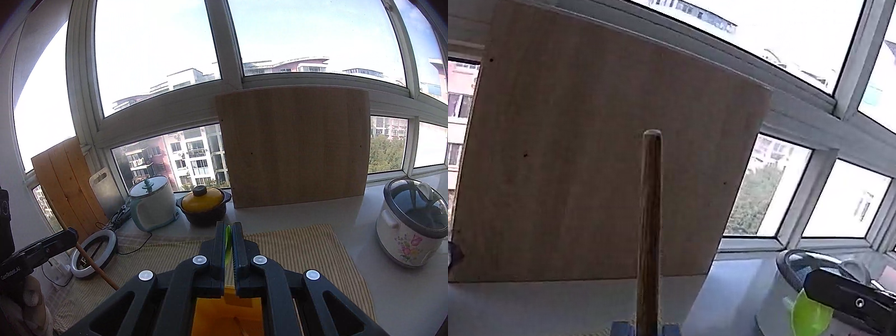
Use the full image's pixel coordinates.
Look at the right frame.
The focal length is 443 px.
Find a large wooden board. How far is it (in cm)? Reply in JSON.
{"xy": [597, 173], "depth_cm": 69.3}
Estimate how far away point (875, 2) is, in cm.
105.3
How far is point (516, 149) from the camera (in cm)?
59.8
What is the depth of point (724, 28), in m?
0.826
